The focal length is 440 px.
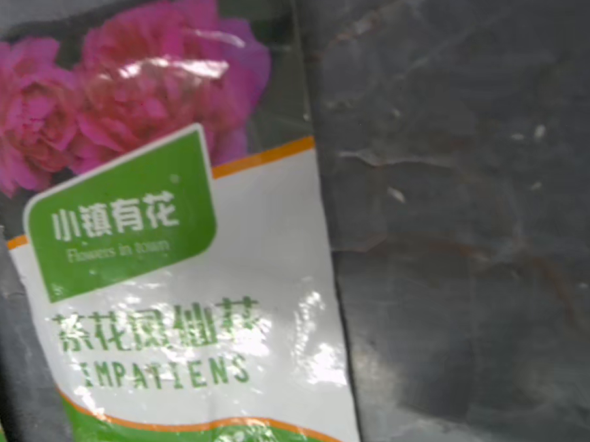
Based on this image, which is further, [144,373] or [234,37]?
[144,373]

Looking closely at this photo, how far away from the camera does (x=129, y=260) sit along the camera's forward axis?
0.390ft

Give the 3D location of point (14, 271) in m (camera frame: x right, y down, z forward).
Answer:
(-0.097, 0.016, 0.138)

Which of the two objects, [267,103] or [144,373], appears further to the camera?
[144,373]

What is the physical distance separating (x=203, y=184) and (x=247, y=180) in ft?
0.038

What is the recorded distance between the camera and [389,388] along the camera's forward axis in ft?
0.379

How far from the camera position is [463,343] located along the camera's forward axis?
10.8cm

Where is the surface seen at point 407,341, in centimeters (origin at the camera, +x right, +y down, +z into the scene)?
(2.6, 2.7, 11.1)

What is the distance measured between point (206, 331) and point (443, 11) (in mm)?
91

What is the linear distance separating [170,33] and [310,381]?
90 millimetres

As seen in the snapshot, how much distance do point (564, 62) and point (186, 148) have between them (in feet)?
0.260

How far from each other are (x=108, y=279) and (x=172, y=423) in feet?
0.153

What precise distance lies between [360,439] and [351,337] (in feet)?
0.093

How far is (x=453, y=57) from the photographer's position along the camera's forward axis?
9.4cm

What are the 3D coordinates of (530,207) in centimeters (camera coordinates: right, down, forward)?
(4.7, -0.2, 9.8)

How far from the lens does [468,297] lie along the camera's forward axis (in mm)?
105

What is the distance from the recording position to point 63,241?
0.120 metres

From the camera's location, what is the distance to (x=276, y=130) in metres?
0.103

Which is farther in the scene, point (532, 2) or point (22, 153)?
point (22, 153)

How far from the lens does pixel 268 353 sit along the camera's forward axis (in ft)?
0.392

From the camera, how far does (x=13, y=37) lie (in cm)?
11.4
